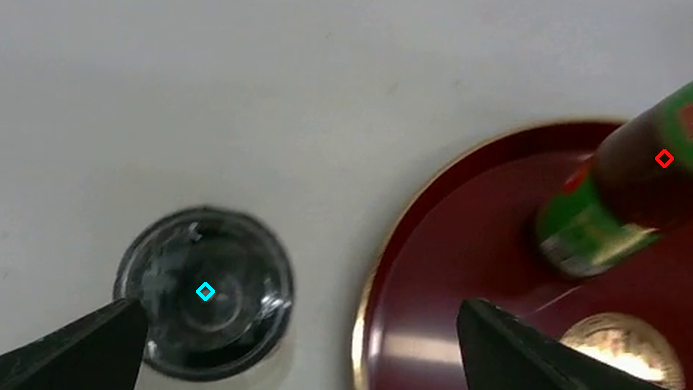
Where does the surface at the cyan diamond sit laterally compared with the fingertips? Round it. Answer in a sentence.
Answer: The left/right gap between the gripper fingers and the surface at the cyan diamond measures 4 cm left.
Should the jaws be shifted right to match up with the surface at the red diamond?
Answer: yep
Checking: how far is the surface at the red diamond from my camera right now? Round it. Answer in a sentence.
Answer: By my estimate, the surface at the red diamond is 22 cm from the camera.
